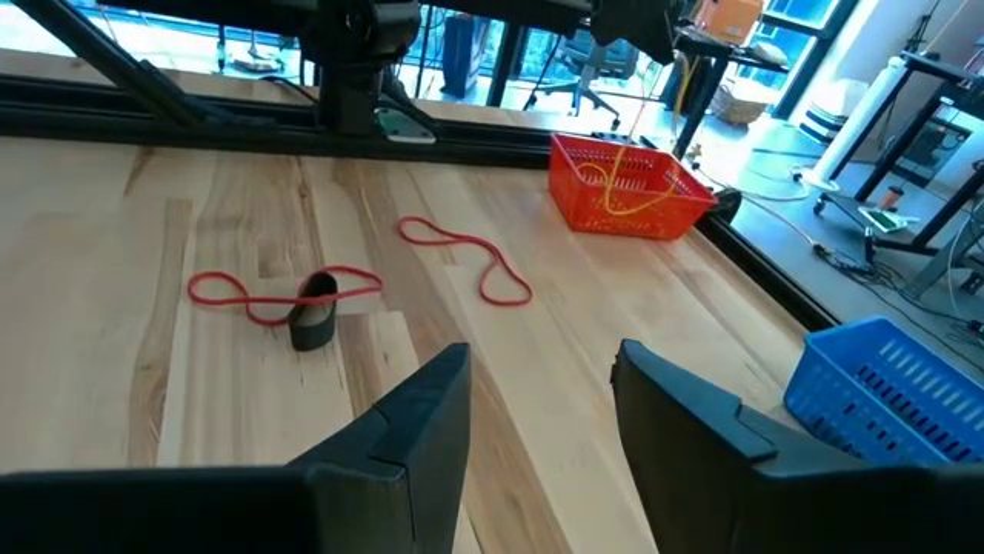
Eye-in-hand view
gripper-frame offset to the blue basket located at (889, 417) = Right 21.9 cm / down 12.6 cm / forward 15.0 cm.
